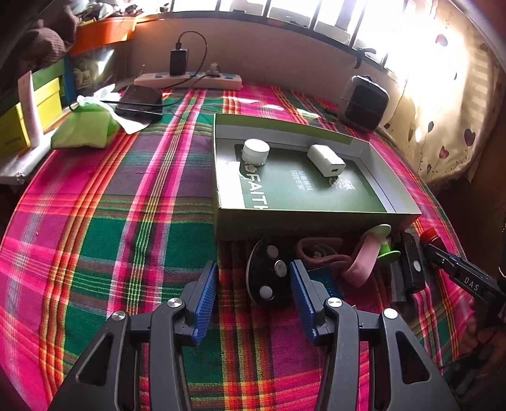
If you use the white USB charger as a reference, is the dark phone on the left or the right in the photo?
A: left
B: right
A
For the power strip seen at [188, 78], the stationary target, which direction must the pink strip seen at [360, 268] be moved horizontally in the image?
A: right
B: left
B
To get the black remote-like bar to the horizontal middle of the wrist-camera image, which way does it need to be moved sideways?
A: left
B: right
A
